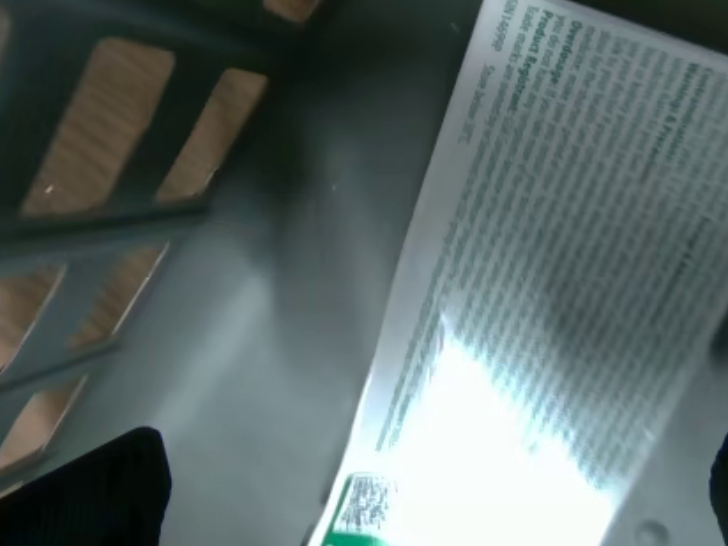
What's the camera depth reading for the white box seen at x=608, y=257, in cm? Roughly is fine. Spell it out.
eleven centimetres
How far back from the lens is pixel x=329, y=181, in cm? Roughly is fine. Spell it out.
twelve centimetres
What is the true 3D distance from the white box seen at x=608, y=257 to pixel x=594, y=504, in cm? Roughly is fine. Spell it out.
six centimetres
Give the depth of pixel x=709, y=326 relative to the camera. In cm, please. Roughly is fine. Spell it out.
ten centimetres
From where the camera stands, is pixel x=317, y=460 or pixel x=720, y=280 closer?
pixel x=720, y=280
